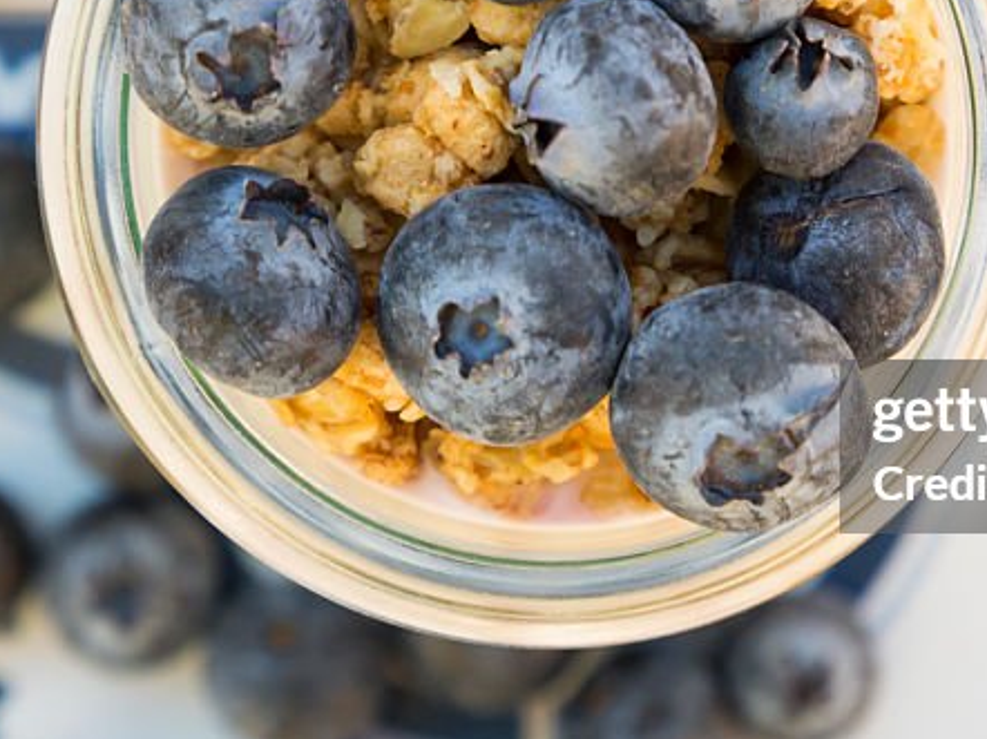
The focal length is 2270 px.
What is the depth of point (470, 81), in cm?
15.8
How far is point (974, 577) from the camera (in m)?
0.230
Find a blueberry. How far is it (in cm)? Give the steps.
Position in the image: (503, 311)
Edges: (443, 197), (561, 425)
Span in the image = sqrt((561 - 443)**2 + (425 - 197)**2) = 257 px
Actual span ~ 1.7 cm
Distance = focal length * actual span / span in the image = 2270 * 1.7 / 257 = 15.0 cm
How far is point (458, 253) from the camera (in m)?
0.150
